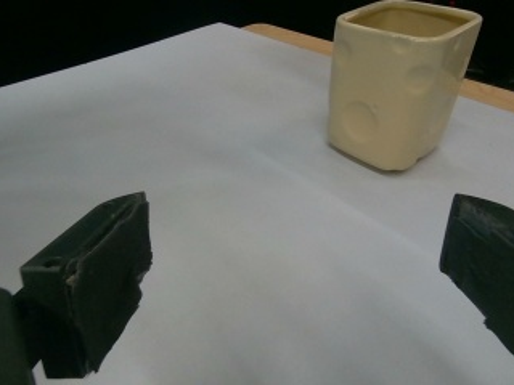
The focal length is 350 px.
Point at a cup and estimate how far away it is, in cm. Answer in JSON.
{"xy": [403, 40], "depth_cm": 21.6}
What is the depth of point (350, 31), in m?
0.239
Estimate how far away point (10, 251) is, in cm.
24.5
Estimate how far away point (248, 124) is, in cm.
35.8
